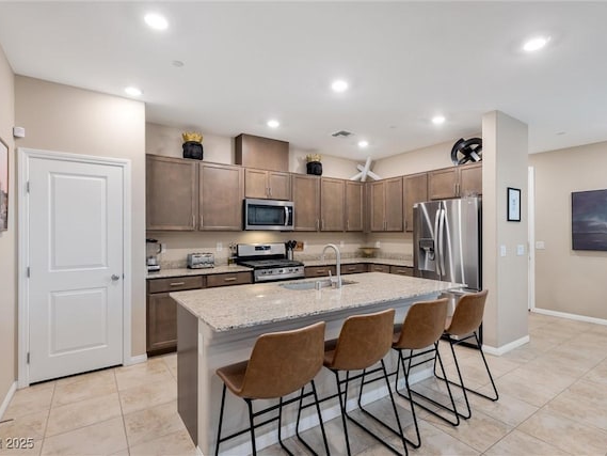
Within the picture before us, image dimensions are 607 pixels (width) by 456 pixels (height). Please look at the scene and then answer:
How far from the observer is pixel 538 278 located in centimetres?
526

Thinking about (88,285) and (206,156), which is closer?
(88,285)

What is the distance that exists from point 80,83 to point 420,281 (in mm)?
3565

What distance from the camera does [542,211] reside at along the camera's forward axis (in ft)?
17.0

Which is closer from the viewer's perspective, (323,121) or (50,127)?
(50,127)

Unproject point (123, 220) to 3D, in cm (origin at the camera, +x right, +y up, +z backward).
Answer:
(-179, 7, -335)

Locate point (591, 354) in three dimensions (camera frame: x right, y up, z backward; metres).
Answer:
(3.19, -1.39, -3.54)

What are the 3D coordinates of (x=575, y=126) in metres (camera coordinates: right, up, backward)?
(3.35, 1.25, -3.94)

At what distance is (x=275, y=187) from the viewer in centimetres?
472

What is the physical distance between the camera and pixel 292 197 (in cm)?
489

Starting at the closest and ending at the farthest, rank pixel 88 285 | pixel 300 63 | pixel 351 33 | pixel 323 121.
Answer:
pixel 351 33 < pixel 300 63 < pixel 88 285 < pixel 323 121

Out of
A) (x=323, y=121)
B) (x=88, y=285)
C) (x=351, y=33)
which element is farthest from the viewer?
(x=323, y=121)

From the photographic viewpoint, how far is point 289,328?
6.95ft

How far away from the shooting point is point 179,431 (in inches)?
89.3

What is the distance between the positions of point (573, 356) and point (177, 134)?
5.34m

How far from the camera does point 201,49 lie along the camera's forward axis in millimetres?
2473

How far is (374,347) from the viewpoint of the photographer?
1.94 metres

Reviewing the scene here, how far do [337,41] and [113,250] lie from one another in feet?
9.14

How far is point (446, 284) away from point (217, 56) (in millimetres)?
2635

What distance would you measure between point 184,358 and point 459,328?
1988mm

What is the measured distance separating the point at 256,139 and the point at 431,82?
2.50 metres

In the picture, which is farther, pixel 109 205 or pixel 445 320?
pixel 109 205

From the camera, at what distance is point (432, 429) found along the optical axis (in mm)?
2222
